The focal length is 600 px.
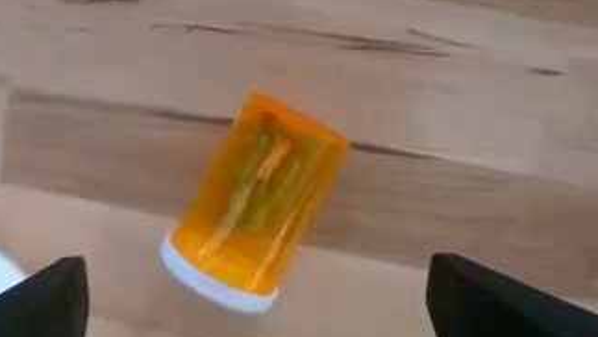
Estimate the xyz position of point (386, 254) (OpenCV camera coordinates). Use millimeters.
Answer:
(33, 34, 242)

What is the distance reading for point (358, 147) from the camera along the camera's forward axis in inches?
9.16

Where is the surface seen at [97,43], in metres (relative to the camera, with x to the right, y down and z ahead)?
(-0.077, -0.048, 0.221)

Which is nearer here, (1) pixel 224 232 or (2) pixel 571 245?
(1) pixel 224 232

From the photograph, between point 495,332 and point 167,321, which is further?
point 167,321

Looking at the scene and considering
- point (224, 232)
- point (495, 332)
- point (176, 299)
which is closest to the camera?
point (495, 332)

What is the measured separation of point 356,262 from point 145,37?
0.12 meters

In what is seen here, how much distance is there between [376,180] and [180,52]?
0.291 feet

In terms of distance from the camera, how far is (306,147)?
0.23 metres

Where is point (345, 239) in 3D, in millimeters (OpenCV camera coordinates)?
(17, 28, 240)

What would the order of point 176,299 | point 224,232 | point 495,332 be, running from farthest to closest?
point 176,299 > point 224,232 > point 495,332

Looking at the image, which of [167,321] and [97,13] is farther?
[167,321]

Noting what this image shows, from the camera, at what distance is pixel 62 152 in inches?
8.99

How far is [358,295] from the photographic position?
0.24 meters

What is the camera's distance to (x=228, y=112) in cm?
22.8

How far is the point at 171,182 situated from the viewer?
0.23 meters

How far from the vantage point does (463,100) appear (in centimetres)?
23.1

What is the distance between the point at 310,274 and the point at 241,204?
0.145 ft

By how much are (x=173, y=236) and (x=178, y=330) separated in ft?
0.15

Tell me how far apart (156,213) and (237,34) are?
77mm

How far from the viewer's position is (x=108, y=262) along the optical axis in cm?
23.8

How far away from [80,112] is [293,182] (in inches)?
3.42

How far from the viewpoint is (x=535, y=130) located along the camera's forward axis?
0.769ft
